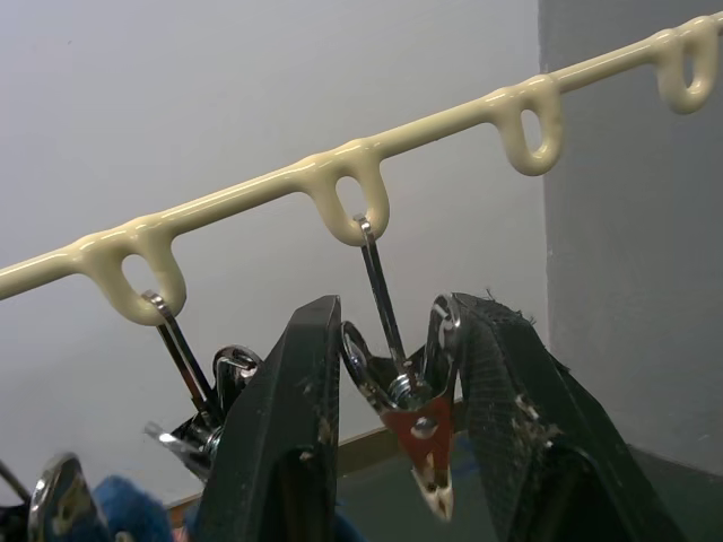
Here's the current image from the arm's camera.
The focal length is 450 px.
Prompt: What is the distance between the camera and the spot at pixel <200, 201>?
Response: 4.3 inches

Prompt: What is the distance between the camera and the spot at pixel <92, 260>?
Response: 4.0 inches

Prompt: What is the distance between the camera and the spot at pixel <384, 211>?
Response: 4.6 inches

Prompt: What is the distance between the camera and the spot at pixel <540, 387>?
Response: 2.6 inches

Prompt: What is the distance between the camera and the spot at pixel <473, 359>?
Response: 3.4 inches

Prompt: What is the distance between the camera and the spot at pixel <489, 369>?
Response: 3.0 inches

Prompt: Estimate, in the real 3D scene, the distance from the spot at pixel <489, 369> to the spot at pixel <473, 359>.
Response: 0.3 inches

